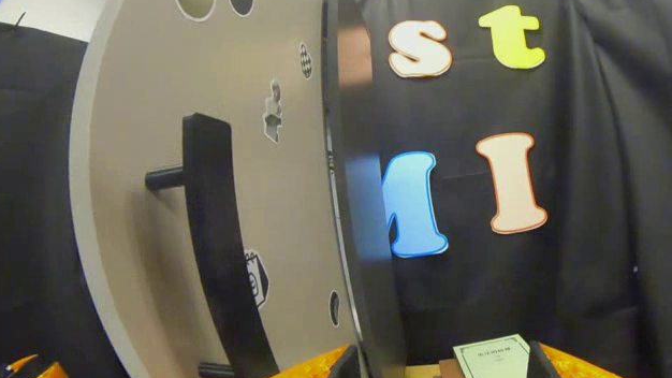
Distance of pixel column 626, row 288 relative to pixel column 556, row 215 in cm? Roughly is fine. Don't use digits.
Eight centimetres.
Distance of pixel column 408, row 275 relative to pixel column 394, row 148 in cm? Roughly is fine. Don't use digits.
Nine centimetres.
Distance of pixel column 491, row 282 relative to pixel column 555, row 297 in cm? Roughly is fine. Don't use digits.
Five centimetres.
